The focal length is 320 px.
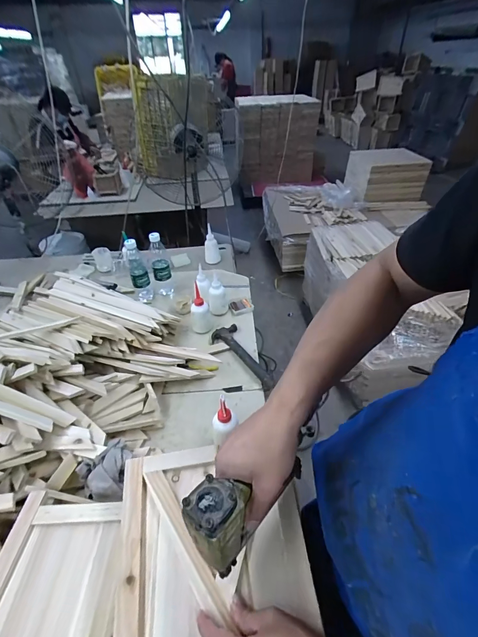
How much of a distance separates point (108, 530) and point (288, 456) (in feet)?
1.280

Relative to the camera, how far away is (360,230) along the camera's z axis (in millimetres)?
1762

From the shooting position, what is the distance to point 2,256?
1.765 metres

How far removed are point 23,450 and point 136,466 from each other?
0.827 feet

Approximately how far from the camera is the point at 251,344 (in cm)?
96.0

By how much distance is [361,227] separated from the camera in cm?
178.6

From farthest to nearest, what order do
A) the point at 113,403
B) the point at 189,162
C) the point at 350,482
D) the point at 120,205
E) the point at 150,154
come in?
the point at 150,154 > the point at 120,205 > the point at 189,162 > the point at 113,403 > the point at 350,482

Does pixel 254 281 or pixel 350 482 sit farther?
pixel 254 281

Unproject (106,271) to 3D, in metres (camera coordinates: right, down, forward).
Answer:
(-0.537, -0.192, 1.295)

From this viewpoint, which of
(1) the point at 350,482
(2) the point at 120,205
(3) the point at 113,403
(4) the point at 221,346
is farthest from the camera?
(2) the point at 120,205

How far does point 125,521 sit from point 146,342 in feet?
1.592

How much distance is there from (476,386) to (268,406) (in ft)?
0.644

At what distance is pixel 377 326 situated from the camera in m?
0.395

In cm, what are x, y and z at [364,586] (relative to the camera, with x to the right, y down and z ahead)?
(12.3, 26.4, 31.4)

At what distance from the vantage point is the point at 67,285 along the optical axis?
1023 mm

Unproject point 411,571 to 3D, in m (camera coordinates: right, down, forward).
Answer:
(0.140, 0.205, 0.259)

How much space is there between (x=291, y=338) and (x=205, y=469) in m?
1.439

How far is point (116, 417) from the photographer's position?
0.760m

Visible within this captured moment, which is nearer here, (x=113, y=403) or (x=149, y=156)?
(x=113, y=403)

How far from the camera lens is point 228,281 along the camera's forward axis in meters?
1.211

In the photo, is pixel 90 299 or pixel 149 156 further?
pixel 149 156

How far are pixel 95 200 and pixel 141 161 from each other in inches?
21.01

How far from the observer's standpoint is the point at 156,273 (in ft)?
3.647
